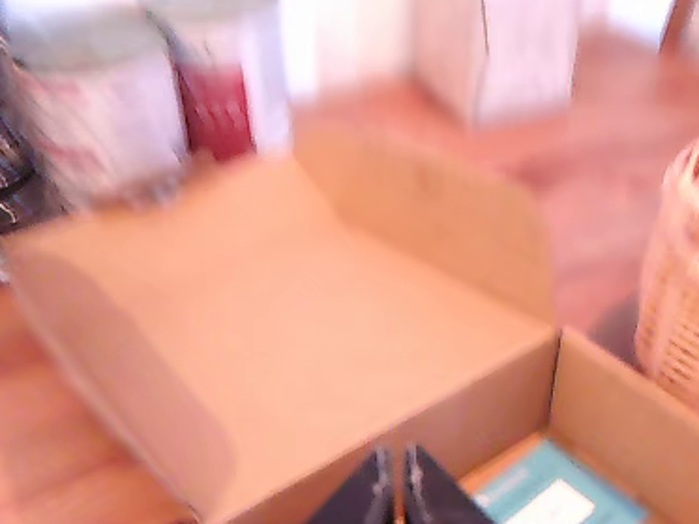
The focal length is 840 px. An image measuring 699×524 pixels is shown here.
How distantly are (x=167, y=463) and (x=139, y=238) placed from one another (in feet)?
0.565

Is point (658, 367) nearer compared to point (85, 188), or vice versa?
point (658, 367)

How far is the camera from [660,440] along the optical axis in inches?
14.11

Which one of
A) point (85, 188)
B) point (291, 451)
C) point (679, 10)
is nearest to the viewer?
point (291, 451)

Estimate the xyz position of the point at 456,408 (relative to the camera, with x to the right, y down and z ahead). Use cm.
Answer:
(4.7, 6.4, 36.7)

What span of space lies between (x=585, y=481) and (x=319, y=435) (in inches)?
5.18

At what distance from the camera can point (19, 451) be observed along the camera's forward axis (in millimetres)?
428

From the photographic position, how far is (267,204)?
0.490 metres

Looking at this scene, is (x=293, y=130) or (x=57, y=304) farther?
(x=293, y=130)

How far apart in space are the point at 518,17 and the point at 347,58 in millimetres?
159

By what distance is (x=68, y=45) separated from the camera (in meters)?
0.552

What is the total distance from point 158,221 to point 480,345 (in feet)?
0.662

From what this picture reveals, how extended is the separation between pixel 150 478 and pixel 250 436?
90mm

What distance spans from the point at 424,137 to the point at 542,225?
0.322 m

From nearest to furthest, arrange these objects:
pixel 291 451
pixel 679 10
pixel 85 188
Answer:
pixel 291 451 < pixel 85 188 < pixel 679 10

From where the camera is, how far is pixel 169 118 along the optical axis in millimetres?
584

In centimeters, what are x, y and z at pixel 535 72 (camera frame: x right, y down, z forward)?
(15.1, -15.5, 69.4)

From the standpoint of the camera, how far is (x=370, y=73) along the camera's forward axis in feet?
2.512

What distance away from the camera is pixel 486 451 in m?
0.397

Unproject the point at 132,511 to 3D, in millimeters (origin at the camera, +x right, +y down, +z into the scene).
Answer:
(-102, 117, 396)

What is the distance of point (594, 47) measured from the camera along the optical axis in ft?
2.661

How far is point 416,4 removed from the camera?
0.732m

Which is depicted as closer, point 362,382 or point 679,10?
point 362,382
